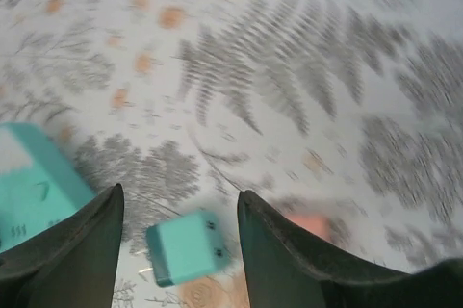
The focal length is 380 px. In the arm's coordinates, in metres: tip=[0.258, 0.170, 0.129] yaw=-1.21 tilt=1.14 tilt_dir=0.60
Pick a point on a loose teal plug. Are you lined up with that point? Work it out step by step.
Loose teal plug: pixel (185, 249)
Where the gripper would land if it went straight down: (259, 211)
Error right in the image ≈ -0.042 m
Error up in the image ≈ -0.024 m
Image right, in the arm's axes = (cos(yaw), sin(yaw)) = (cos(-1.21), sin(-1.21)) = (0.353, -0.936)
Image up, in the arm's axes = (-sin(yaw), cos(yaw)) = (0.936, 0.353)
Move = error right × image right + error up × image up = -0.042 × (0.353, -0.936) + (-0.024) × (0.936, 0.353) = (-0.037, 0.031) m
New position = tip + move = (0.258, 0.170) + (-0.037, 0.031) = (0.221, 0.201) m
Distance to move = √((-0.037)² + 0.031²) = 0.048 m
Lined up (within 0.02 m)? 0.048 ≥ 0.02, so no
